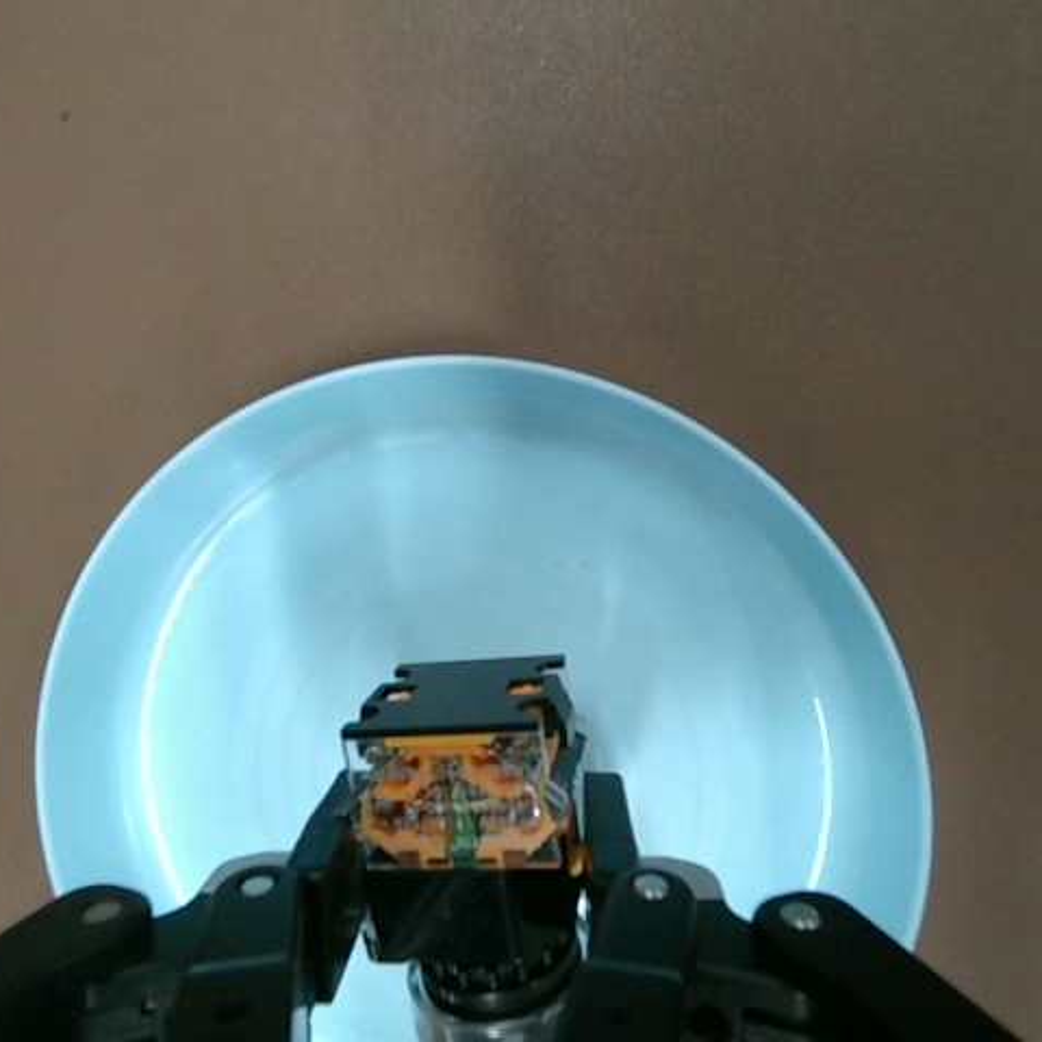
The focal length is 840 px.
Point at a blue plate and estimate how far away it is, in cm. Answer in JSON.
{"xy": [385, 515], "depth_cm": 17.9}
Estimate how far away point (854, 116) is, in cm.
16.6
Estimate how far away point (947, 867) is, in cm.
17.8
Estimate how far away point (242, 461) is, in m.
0.175
